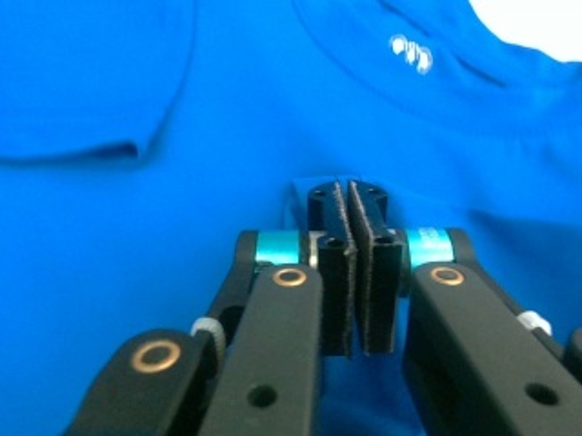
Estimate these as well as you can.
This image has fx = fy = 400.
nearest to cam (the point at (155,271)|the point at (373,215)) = the point at (373,215)
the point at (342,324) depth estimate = 8.4 cm
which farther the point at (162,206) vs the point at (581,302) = the point at (162,206)
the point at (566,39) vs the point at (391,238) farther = the point at (566,39)
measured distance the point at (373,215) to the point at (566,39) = 12.7 cm
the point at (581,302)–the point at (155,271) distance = 11.1 cm
